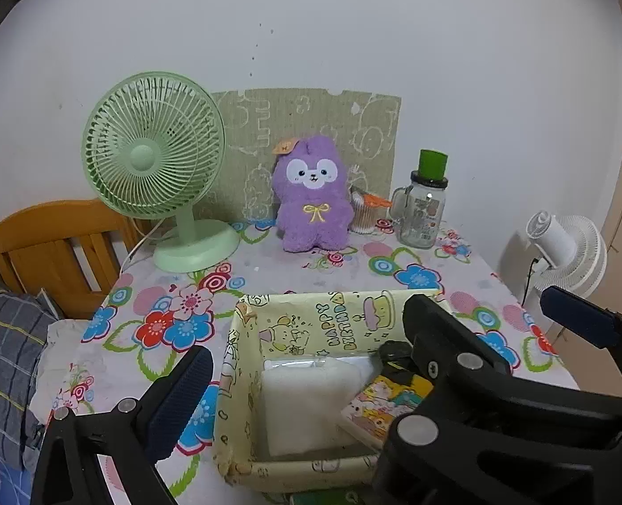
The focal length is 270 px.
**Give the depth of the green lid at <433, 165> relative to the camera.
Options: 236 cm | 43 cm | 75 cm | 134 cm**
43 cm

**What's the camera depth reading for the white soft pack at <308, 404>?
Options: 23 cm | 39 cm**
23 cm

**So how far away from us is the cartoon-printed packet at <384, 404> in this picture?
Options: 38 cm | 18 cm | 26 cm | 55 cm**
18 cm

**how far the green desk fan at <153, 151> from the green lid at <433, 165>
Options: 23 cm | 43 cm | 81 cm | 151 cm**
43 cm

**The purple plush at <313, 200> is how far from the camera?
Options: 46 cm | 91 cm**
46 cm

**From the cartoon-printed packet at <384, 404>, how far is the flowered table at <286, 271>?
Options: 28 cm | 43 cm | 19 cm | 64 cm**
28 cm

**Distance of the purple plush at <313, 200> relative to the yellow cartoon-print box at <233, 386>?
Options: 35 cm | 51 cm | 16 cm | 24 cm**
35 cm

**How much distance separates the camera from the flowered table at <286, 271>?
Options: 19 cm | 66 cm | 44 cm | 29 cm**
44 cm

